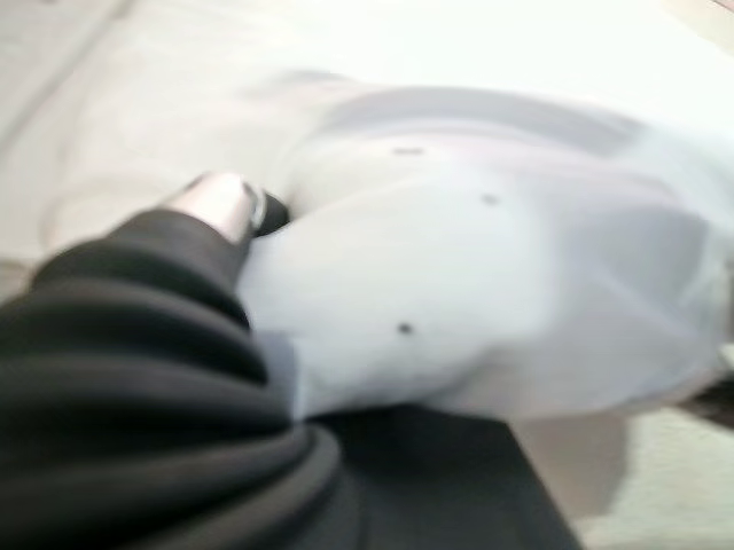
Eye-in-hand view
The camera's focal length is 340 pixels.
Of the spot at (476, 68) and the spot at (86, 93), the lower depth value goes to the spot at (476, 68).
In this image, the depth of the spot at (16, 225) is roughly 31 centimetres.
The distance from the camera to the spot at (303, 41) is 36 centimetres.
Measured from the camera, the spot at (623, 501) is 30 centimetres away.
